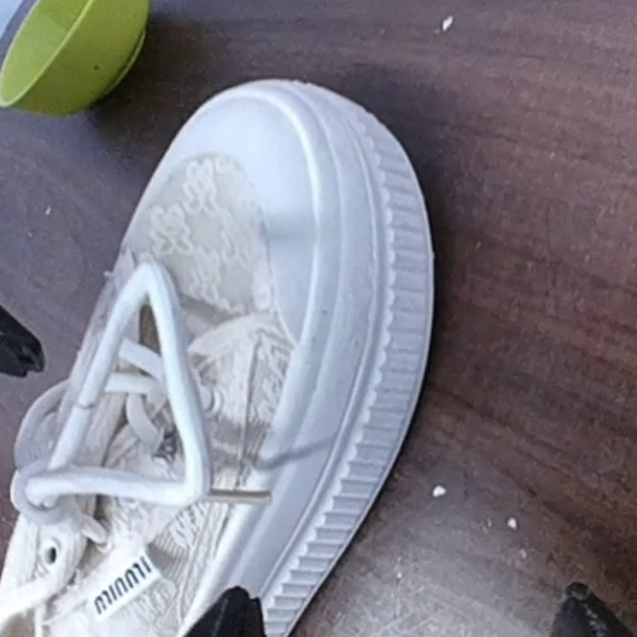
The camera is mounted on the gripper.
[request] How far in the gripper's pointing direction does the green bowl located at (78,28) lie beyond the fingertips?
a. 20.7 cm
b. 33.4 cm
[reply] a. 20.7 cm
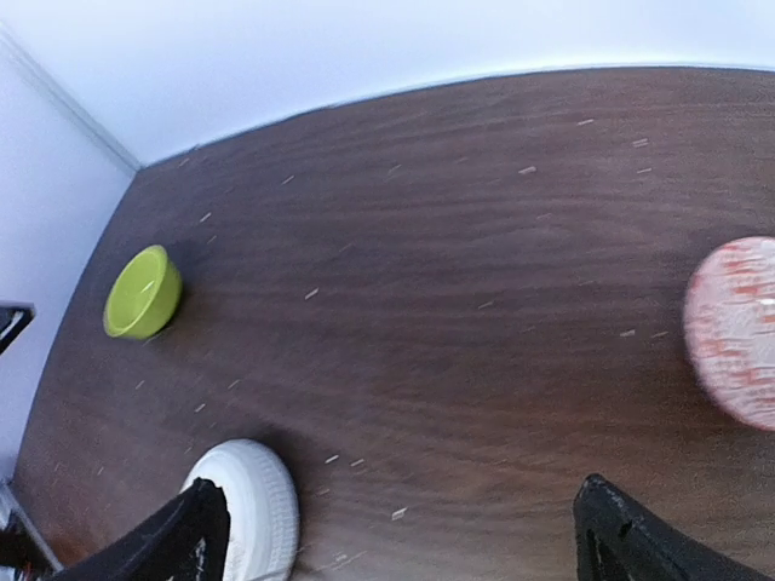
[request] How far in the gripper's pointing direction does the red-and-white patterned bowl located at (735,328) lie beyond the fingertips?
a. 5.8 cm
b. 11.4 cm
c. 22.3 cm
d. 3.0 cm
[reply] b. 11.4 cm
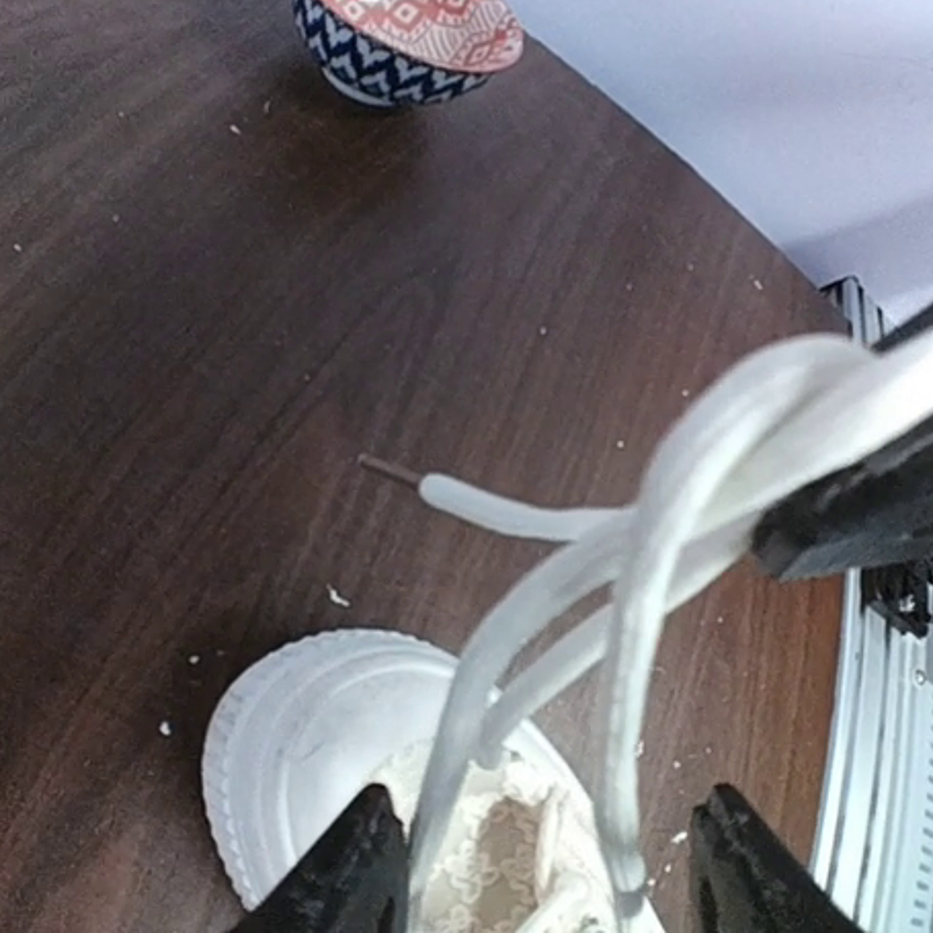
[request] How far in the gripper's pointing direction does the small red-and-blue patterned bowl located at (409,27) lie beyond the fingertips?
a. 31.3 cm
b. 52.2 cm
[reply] a. 31.3 cm
